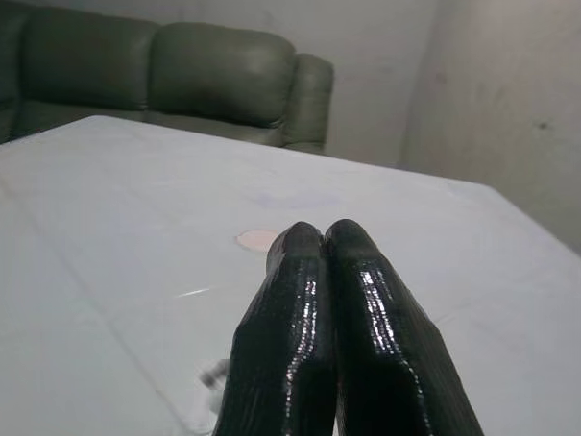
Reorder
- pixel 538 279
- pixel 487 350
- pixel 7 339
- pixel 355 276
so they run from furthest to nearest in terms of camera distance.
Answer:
pixel 538 279 → pixel 487 350 → pixel 7 339 → pixel 355 276

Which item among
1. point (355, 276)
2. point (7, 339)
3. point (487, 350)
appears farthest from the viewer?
point (487, 350)

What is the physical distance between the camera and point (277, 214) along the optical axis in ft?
1.482

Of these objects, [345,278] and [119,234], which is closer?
[345,278]

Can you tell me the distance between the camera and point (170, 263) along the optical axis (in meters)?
0.325

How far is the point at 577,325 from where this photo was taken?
33.4 cm

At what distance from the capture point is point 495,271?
0.406m

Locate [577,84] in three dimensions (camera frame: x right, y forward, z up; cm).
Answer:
(55.2, 75.3, 25.7)

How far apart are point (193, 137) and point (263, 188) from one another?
1.342ft

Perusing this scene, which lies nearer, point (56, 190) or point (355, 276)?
point (355, 276)

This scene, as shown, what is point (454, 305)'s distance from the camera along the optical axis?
1.091ft

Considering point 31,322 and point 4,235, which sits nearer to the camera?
point 31,322

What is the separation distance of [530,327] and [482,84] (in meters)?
0.835

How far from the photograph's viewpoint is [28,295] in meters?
0.262

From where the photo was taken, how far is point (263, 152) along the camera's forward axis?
2.827ft

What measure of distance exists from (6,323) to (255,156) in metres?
0.626

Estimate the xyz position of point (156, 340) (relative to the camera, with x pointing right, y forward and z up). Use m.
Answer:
(-0.084, 0.244, -0.077)

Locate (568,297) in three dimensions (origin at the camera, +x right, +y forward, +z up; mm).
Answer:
(268, 378, -76)

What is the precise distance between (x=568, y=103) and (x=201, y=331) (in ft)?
2.744

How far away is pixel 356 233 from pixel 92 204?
1.268 ft

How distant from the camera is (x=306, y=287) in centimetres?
6.9

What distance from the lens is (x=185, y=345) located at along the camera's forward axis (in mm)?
244

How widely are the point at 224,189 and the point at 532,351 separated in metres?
0.366
